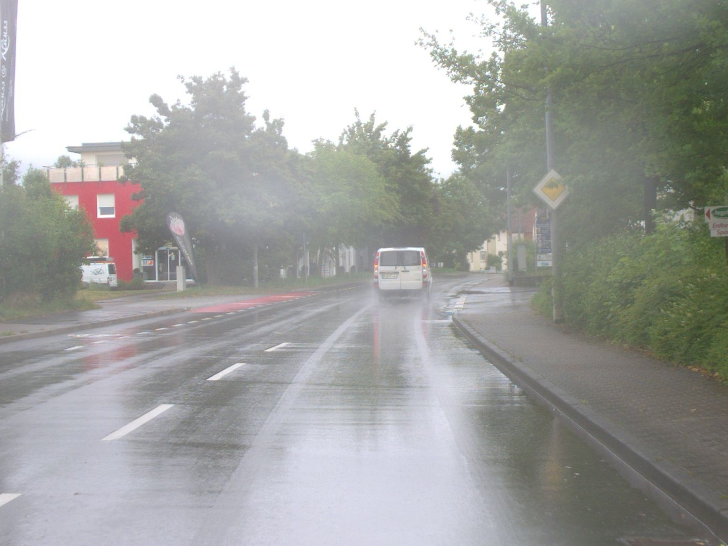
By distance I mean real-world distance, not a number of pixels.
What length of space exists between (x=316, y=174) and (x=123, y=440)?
2419 inches

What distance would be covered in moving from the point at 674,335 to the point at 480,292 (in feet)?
34.4

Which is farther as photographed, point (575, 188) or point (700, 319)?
point (575, 188)

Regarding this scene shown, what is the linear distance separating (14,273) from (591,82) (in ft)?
71.9

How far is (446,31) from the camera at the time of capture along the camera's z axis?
1311 inches

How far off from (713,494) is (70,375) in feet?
111

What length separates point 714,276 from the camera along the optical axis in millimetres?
21682

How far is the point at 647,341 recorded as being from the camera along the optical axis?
22.6 m

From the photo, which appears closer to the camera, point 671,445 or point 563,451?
point 671,445

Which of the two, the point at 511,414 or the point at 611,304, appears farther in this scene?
the point at 511,414

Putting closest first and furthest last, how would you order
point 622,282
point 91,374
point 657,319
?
point 657,319 → point 622,282 → point 91,374

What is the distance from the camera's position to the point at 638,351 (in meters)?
22.6

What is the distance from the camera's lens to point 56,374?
38238 mm

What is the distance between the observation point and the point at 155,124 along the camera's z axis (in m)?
70.1

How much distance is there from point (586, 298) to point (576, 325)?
152cm

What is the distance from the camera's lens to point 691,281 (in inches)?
847

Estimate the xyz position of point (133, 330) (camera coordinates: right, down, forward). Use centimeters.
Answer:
(-452, 113, 3163)

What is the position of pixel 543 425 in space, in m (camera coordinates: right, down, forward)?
(3.44, 2.89, 30.97)

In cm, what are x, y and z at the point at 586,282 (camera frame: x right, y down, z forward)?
(389, 17, 2829)

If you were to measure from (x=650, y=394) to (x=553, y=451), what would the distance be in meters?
15.1

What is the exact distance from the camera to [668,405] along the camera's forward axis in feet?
48.1

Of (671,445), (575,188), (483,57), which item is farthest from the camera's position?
(483,57)

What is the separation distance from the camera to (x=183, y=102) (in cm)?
6910
